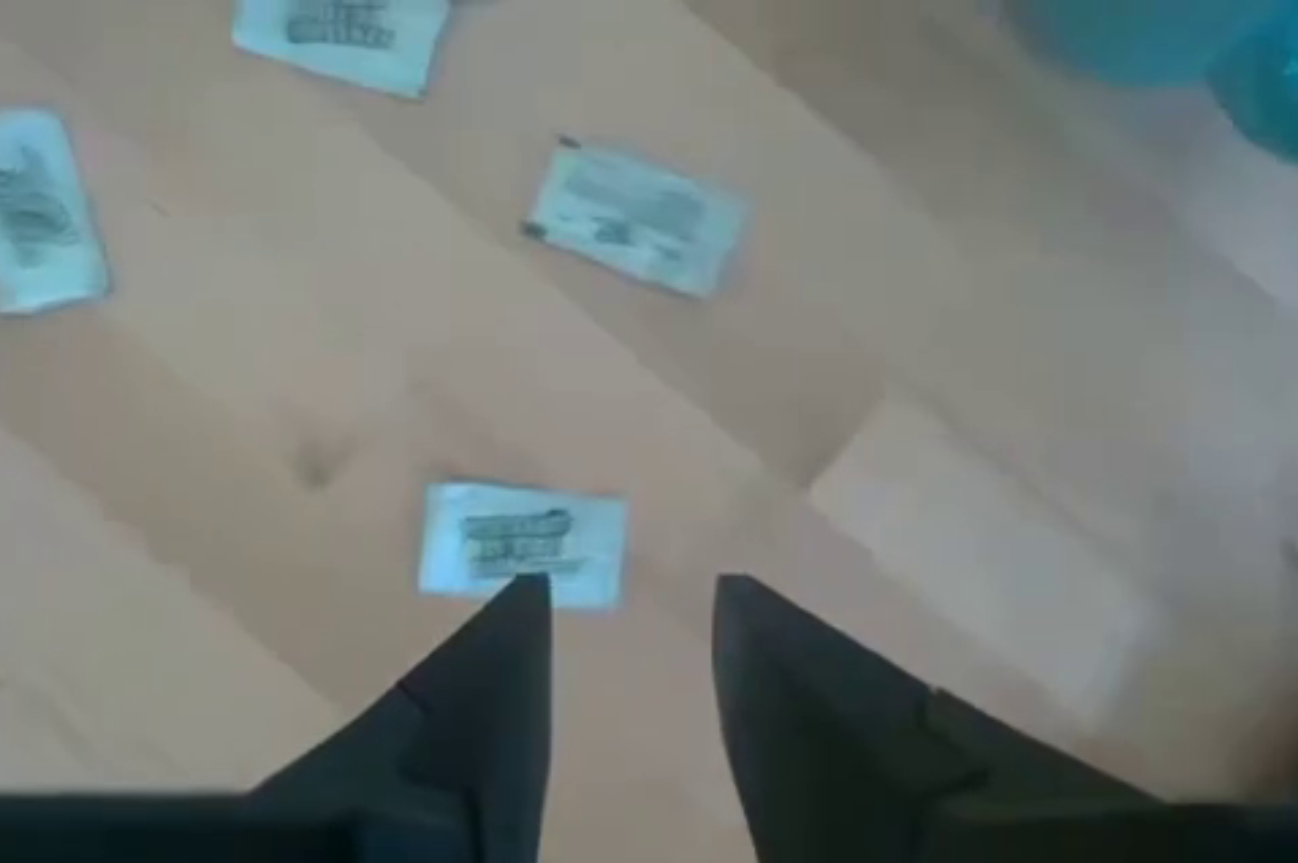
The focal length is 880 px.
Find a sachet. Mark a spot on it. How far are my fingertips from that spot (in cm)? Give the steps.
Where the fingertips would meet: pixel (623, 639), depth ≈ 10.9 cm
Sachet: pixel (522, 544), depth ≈ 26.8 cm
Ahead = object depth - fingertip depth = 26.8 - 10.9 = 15.9 cm
Right of the fingertips ≈ -1.5 cm
Down from the fingertips ≈ -0.2 cm
Total distance = √(ahead² + right² + down²) = √(15.9² + (-1.5)² + (-0.2)²) = 16.0 cm
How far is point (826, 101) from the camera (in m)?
0.273
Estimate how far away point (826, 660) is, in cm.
8.3
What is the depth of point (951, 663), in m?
0.269
